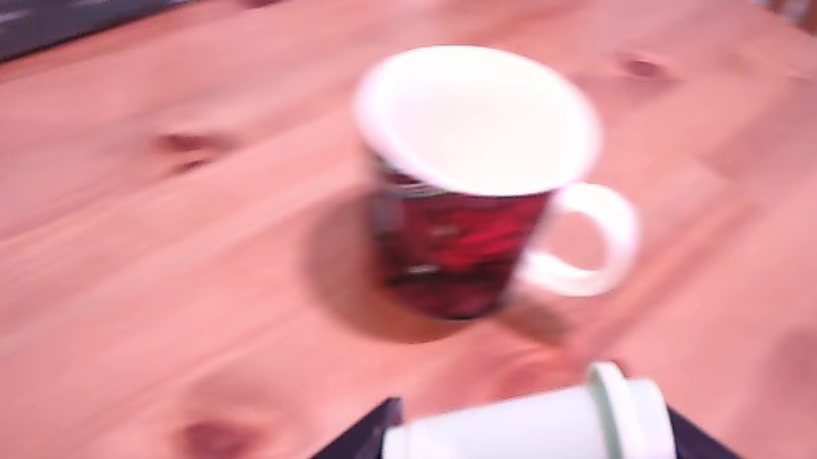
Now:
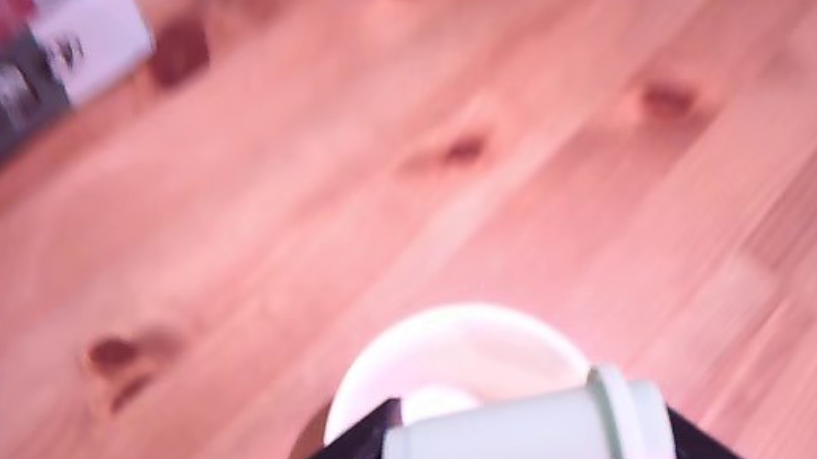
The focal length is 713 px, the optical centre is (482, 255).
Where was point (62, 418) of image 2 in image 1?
[133, 170]
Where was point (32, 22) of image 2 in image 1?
out of view
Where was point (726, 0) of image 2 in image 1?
[689, 23]
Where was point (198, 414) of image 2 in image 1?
[243, 186]
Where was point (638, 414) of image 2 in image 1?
on the gripper
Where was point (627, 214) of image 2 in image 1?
[606, 126]
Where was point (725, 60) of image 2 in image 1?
[688, 54]
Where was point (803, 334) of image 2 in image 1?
[752, 217]
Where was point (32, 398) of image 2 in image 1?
[112, 155]
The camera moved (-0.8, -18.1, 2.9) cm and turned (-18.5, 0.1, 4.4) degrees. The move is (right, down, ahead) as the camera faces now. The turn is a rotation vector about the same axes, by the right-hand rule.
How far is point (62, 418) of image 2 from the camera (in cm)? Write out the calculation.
In image 1: (133, 170)
Lens distortion: small
Without the rotation = (133, 170) rotated by (18.5, -0.1, -4.4) degrees = (84, -51)
Disparity in y = -51 - 418 = -469 px
Pixels from centre = -51 - 255 = -306 px
Depth = (focal length · move down - pixels from centre · move ahead) / disparity = (713 · (-18.1) - (-306) · 2.9) / (-469) = (-12905.3 - (-887.4)) / (-469) = -12017.9 / (-469) = 25.6 cm
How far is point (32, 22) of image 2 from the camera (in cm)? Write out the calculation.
In image 1: out of view, so can't triangulate
Depth by eye ≈ 25.6 cm
